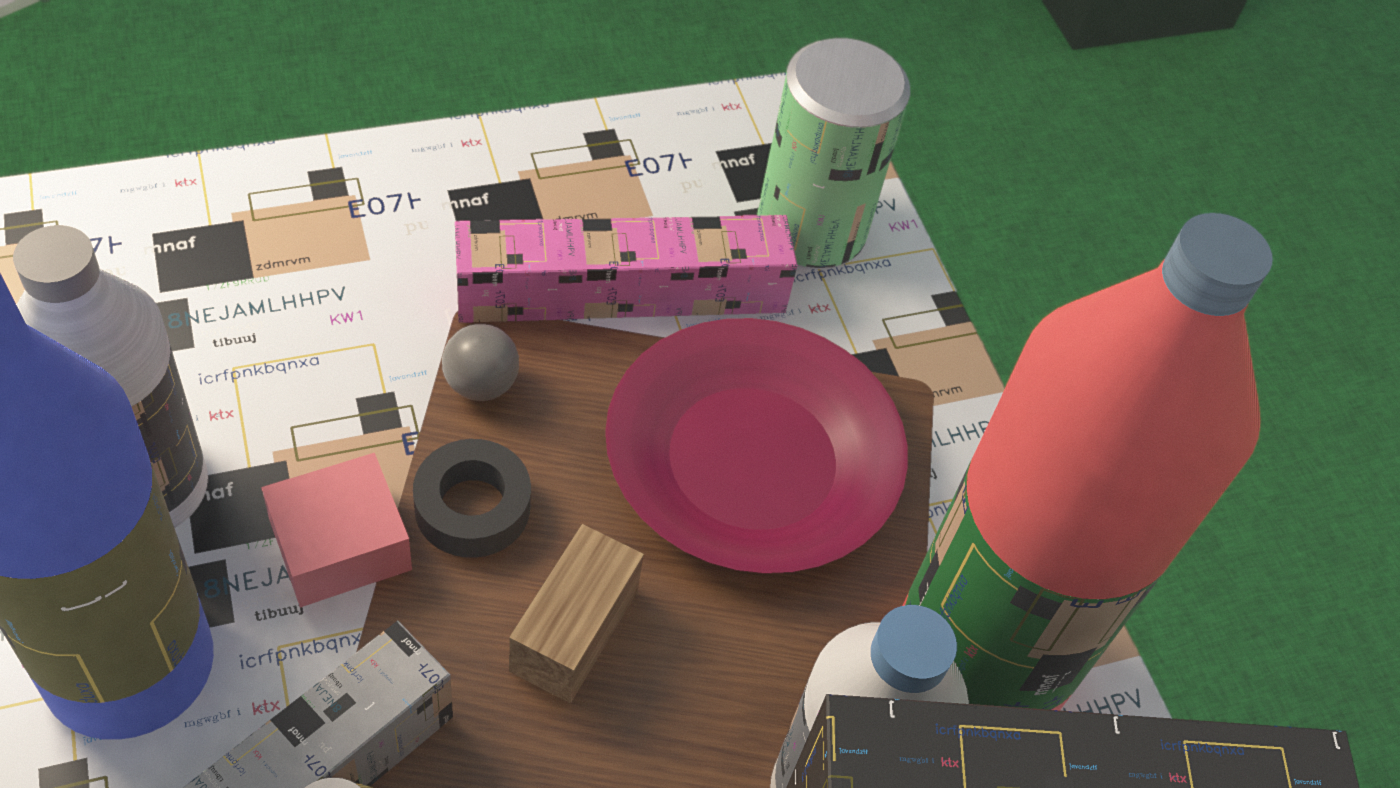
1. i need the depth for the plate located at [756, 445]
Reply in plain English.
The plate located at [756, 445] sits about 78.4cm away.
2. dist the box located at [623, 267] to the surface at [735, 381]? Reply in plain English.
They're about 8.6cm apart.
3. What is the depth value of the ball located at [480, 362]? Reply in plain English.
The camera is 75.6cm from the ball located at [480, 362].
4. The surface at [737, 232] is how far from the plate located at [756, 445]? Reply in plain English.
Somewhere around 12.1cm.
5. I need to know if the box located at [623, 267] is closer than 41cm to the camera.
no
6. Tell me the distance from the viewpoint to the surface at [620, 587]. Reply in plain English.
It's roughly 69.1cm from the lens.
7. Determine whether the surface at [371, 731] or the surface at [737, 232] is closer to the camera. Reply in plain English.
The surface at [371, 731] sits closer.
